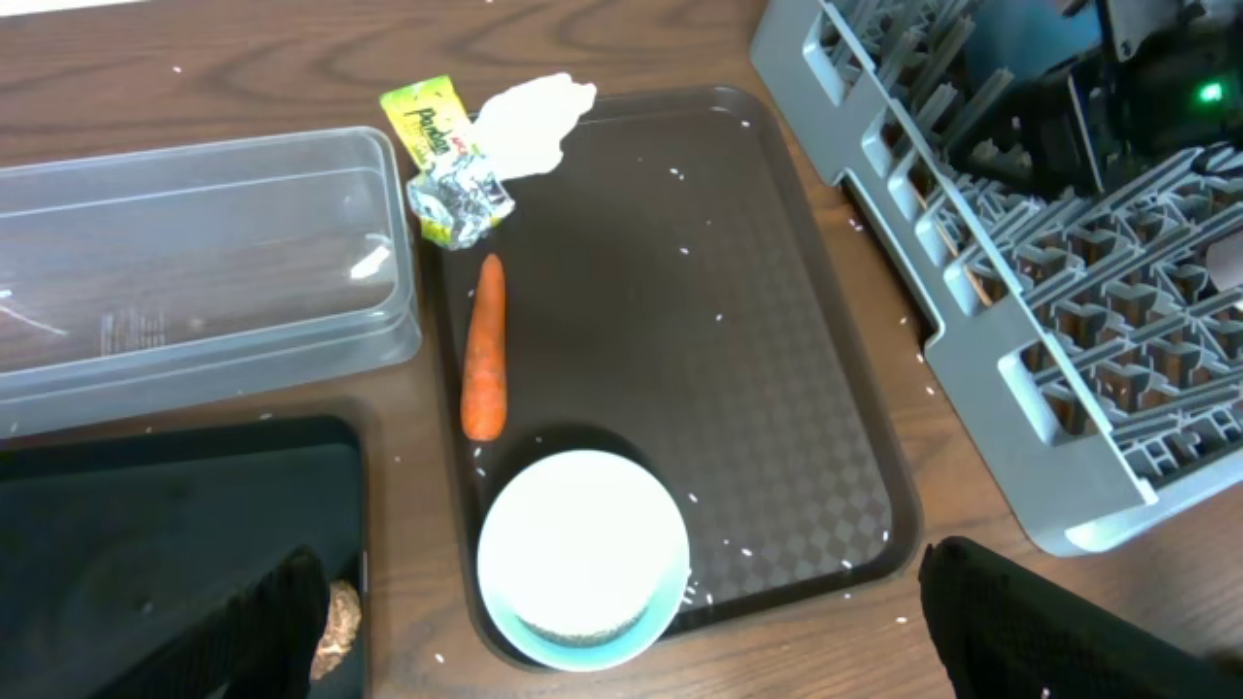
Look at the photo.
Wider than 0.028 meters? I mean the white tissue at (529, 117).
Yes
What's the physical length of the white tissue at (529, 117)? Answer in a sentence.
It's 0.100 meters long.
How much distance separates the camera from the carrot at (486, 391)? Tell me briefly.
Depth: 0.406 meters.
